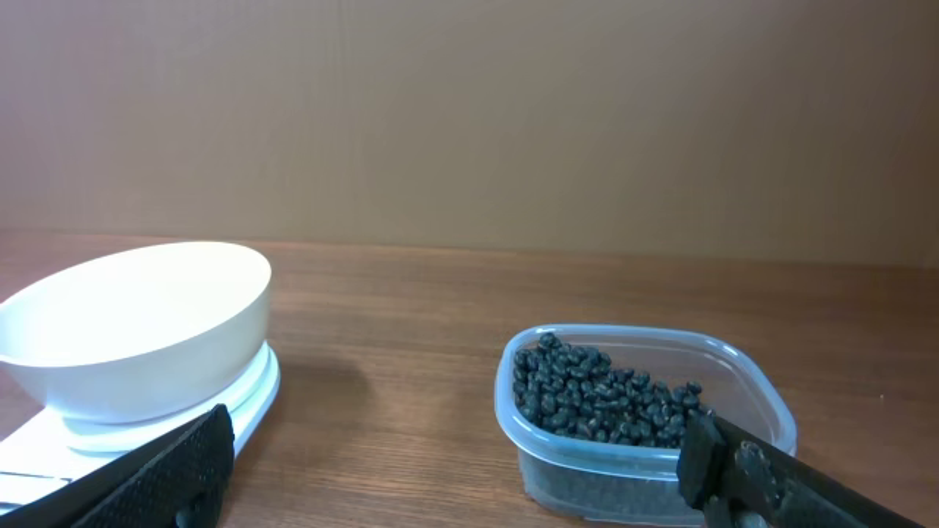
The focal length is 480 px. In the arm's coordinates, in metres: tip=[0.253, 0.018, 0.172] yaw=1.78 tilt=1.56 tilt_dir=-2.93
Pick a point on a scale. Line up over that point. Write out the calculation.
Scale: pixel (56, 448)
Where the gripper would land: below the picture
Offset right in the picture ≈ -0.264 m
Offset up in the picture ≈ 0.148 m
Picture right, in the arm's axes = (cos(yaw), sin(yaw)) = (cos(1.78), sin(1.78)) = (-0.208, 0.978)
Picture up, in the arm's axes = (-sin(yaw), cos(yaw)) = (-0.978, -0.208)
Move = offset right · picture right + offset up · picture up = -0.264 · (-0.208, 0.978) + 0.148 · (-0.978, -0.208) = (-0.090, -0.289) m
New position = tip + move = (0.253, 0.018) + (-0.090, -0.289) = (0.163, -0.271) m
Distance to move = √((-0.090)² + (-0.289)²) = 0.303 m
Lined up before moving (within 0.02 m)? 0.303 ≥ 0.02, so no
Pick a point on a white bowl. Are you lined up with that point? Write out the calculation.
White bowl: pixel (132, 332)
Where the gripper would land: below the picture
Offset right in the picture ≈ -0.266 m
Offset up in the picture ≈ 0.240 m
Picture right, in the arm's axes = (cos(yaw), sin(yaw)) = (cos(1.78), sin(1.78)) = (-0.208, 0.978)
Picture up, in the arm's axes = (-sin(yaw), cos(yaw)) = (-0.978, -0.208)
Move = offset right · picture right + offset up · picture up = -0.266 · (-0.208, 0.978) + 0.240 · (-0.978, -0.208) = (-0.179, -0.310) m
New position = tip + move = (0.253, 0.018) + (-0.179, -0.310) = (0.074, -0.292) m
Distance to move = √((-0.179)² + (-0.310)²) = 0.358 m
Lined up (within 0.02 m)? 0.358 ≥ 0.02, so no
